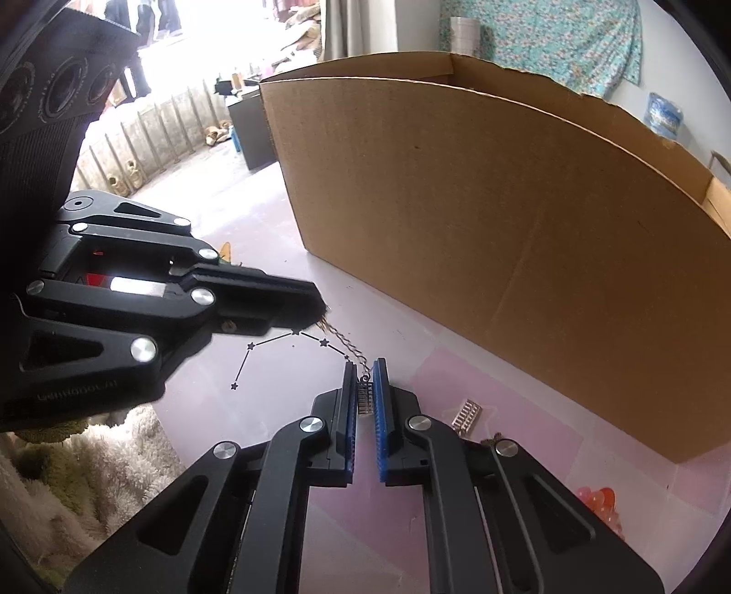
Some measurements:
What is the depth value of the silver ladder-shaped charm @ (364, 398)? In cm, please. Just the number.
11.7

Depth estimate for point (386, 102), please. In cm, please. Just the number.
7.8

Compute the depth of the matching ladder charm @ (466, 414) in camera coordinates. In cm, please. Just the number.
12.2

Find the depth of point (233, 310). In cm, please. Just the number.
9.2

